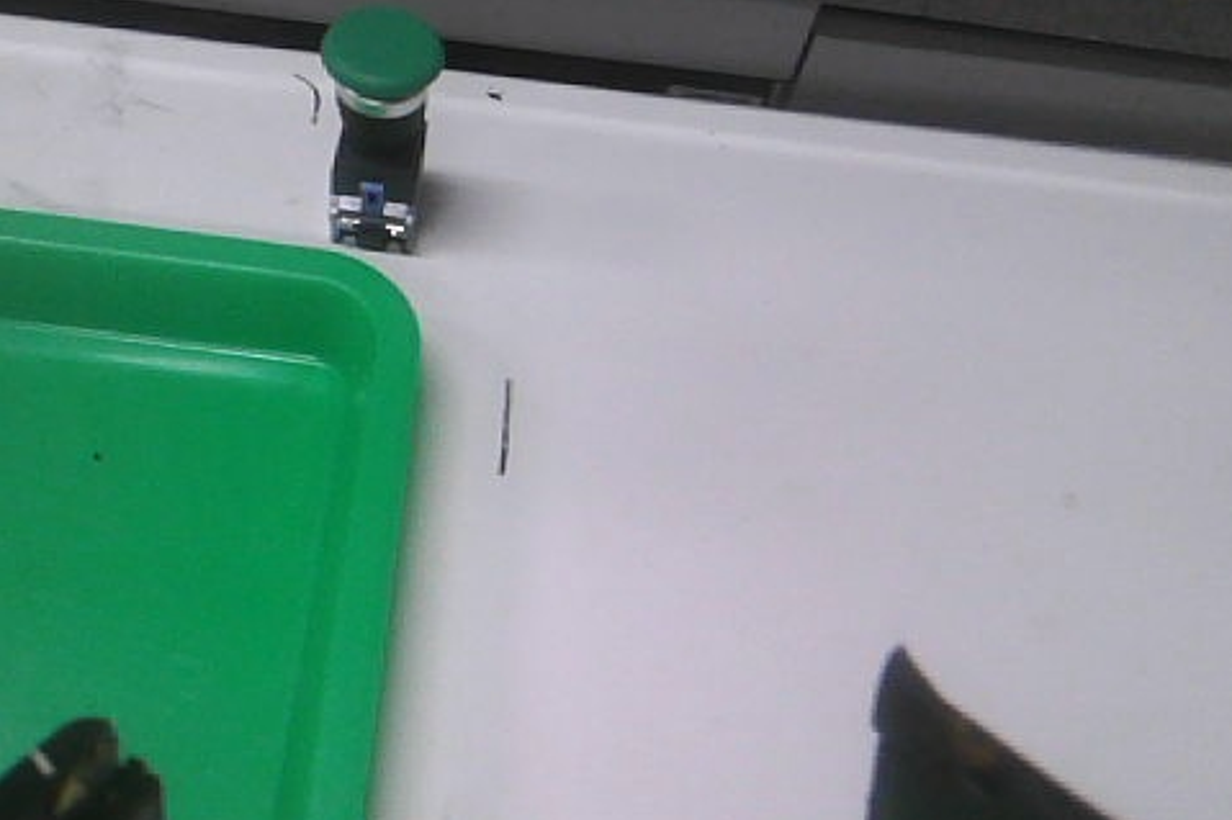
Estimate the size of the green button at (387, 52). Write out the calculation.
Real size ≈ 3.6 cm
Edge pixels: (322, 52), (441, 52)
Apparent size = 441 − 322 = 119 px
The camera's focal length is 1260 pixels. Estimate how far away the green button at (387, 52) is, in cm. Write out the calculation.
Distance = focal length × real size / apparent size = 1260 × 3.6 / 119 = 38.1 cm
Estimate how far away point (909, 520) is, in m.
0.407
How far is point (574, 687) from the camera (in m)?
0.362
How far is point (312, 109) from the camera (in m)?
0.483
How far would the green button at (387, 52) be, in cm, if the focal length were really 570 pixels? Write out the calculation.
Distance = focal length × real size / apparent size = 570 × 3.6 / 119 = 17.2 cm
